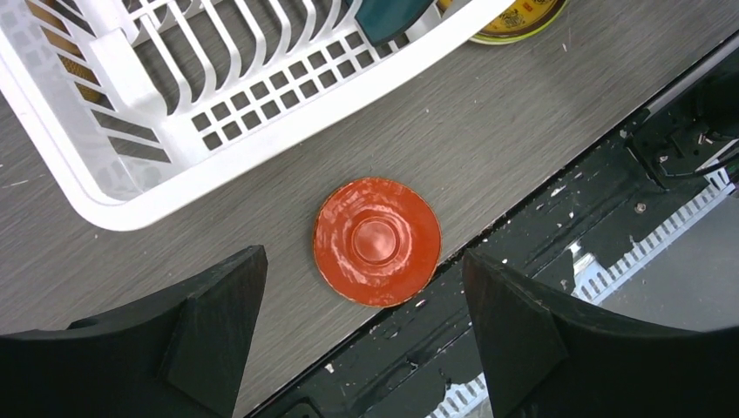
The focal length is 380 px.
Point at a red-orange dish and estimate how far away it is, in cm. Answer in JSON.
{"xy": [378, 231], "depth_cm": 35.0}
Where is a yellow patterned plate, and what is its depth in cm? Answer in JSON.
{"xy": [532, 22], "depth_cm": 35.9}
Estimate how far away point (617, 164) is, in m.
0.388
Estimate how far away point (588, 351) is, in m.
0.065
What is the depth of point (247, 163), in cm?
21.0
